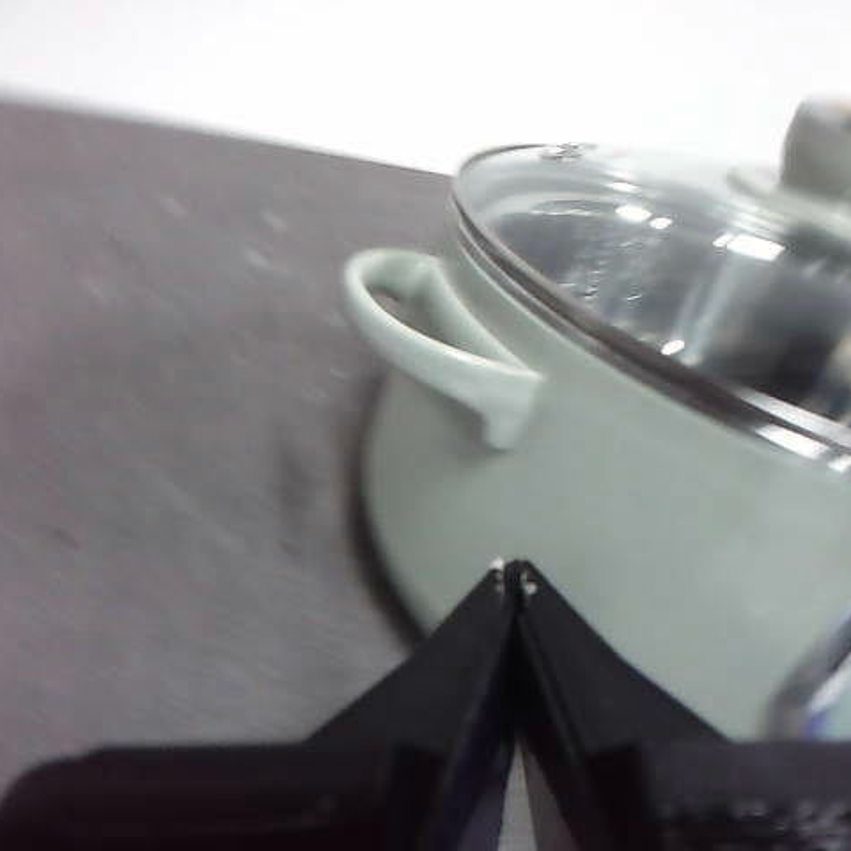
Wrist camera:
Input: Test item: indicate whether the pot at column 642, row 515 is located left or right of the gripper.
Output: right
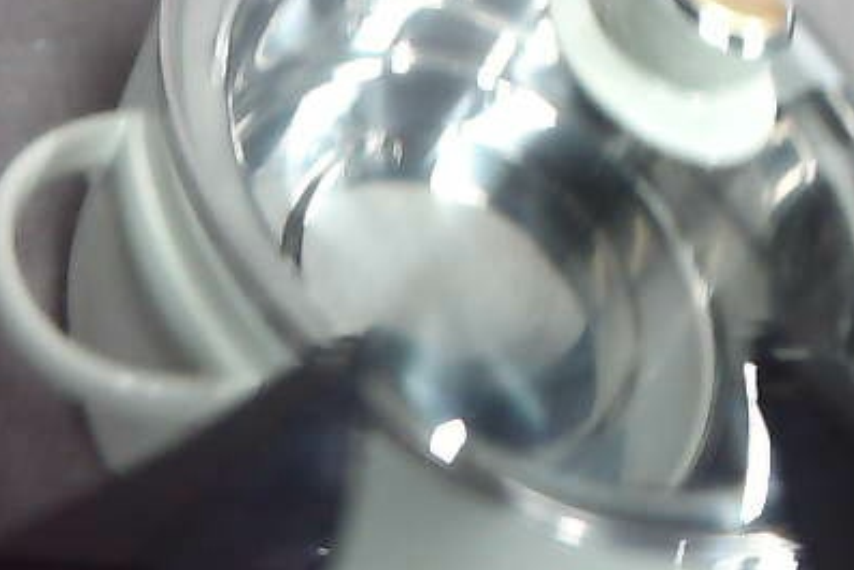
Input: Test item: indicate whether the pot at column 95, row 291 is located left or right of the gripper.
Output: left
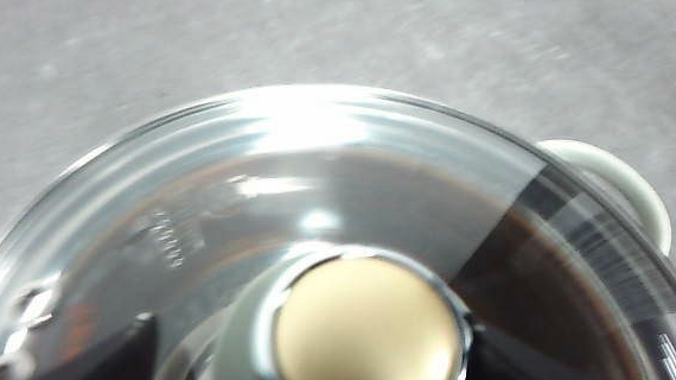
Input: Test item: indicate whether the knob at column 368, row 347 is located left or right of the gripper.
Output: right
